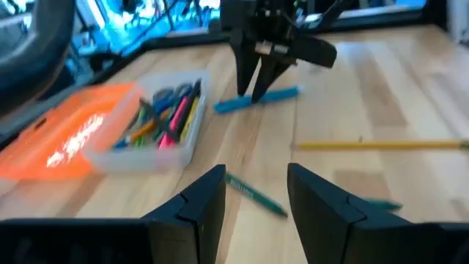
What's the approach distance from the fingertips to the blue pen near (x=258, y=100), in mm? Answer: 247
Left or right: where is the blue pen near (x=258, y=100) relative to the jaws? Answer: right
